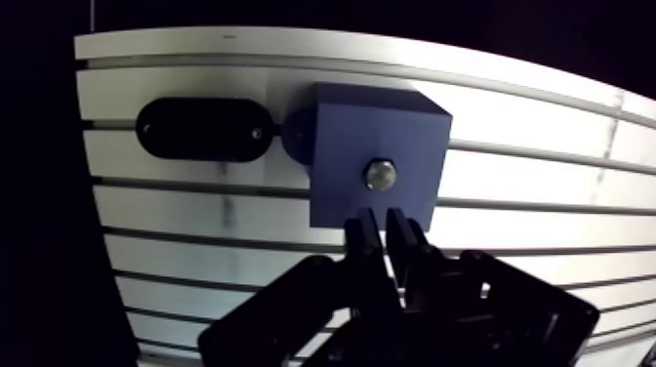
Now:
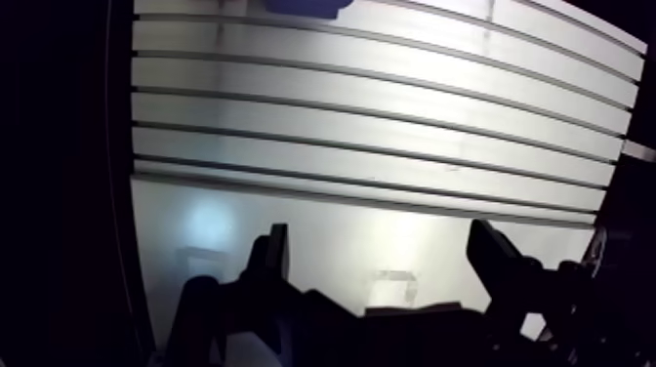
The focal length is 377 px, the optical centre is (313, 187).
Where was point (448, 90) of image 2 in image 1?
[542, 250]
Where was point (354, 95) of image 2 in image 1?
hidden
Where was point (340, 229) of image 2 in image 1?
out of view
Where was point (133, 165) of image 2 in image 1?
[138, 347]
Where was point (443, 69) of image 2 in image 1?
[543, 230]
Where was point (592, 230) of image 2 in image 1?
[653, 338]
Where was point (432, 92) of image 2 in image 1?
[525, 259]
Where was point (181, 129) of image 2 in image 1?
[190, 318]
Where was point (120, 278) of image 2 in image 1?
out of view
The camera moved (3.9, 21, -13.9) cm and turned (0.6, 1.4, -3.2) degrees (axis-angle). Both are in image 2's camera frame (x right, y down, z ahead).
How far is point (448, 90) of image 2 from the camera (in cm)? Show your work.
Match in image 1: (542, 250)
Lens distortion: too large to triangulate
Depth by eye: about 46.9 cm
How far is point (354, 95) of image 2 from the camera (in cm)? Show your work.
Match in image 1: hidden, so can't triangulate
Depth by eye: about 46.8 cm
